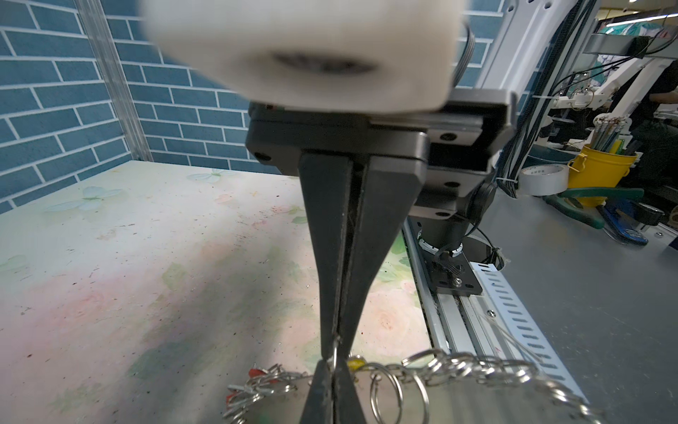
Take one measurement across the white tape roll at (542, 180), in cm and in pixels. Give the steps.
Real size ≈ 7.0 cm
Edge pixels: (543, 165), (543, 195)
Size in the image = 195 - 165 = 30 px
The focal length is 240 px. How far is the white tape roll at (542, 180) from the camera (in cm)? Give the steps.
Depth = focal length × real size / size in the image = 240 × 7.0 / 30 = 56.0 cm
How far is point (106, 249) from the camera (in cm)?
36.0
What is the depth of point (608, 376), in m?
0.246
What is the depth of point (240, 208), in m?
0.474
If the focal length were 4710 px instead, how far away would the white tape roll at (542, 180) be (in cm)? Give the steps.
Depth = focal length × real size / size in the image = 4710 × 7.0 / 30 = 1099.0 cm
